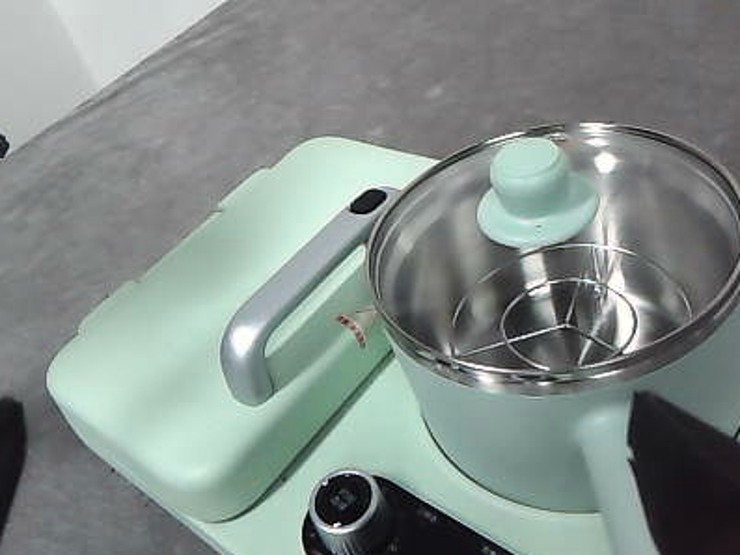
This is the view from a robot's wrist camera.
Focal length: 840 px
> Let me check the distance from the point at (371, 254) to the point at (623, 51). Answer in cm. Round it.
46 centimetres or so.
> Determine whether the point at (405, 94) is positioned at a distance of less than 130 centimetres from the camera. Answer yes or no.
yes
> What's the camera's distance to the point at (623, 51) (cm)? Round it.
Somewhere near 73 centimetres.
